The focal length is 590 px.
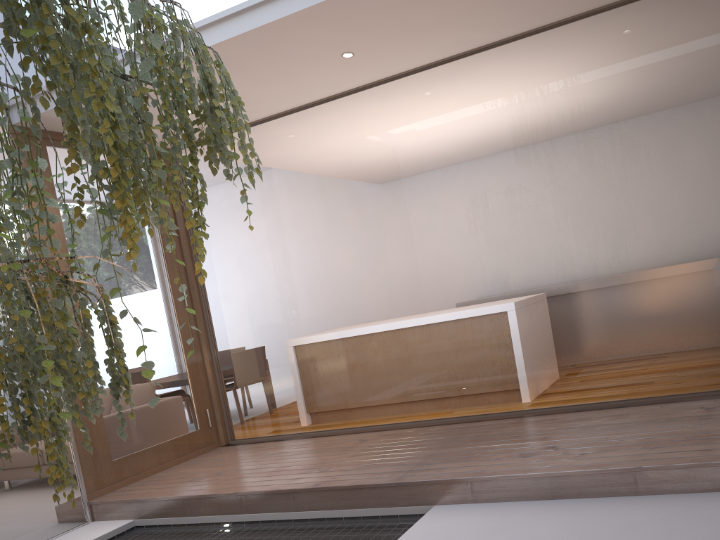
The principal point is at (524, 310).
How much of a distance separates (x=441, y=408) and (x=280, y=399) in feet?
4.66

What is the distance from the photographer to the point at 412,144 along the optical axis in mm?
4094

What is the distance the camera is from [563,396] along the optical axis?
394 cm

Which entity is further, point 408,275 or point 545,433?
point 408,275

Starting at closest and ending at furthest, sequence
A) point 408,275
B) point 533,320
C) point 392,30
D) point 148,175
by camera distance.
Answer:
point 148,175
point 392,30
point 533,320
point 408,275

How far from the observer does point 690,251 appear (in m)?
3.58

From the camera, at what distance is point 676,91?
3.51 m

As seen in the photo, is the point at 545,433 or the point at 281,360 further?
the point at 281,360

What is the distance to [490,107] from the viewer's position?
389cm

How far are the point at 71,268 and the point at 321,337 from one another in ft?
9.56

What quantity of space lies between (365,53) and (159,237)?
2324mm

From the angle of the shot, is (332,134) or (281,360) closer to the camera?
(332,134)

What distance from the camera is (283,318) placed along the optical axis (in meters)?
4.61

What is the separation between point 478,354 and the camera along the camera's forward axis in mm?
4109

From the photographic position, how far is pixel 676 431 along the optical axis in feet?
10.1

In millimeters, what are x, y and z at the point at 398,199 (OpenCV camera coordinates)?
(-920, -782, 4177)

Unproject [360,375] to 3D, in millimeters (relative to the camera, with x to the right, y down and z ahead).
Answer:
(-1238, 489, 4438)

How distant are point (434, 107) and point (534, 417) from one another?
2.21 meters

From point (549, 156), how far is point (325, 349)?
2.22 m

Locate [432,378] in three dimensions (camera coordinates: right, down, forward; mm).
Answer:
(-663, 493, 4244)

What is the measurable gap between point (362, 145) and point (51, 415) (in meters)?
2.80

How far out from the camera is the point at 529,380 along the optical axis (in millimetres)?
4007

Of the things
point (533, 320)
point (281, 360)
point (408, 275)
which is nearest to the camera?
point (533, 320)
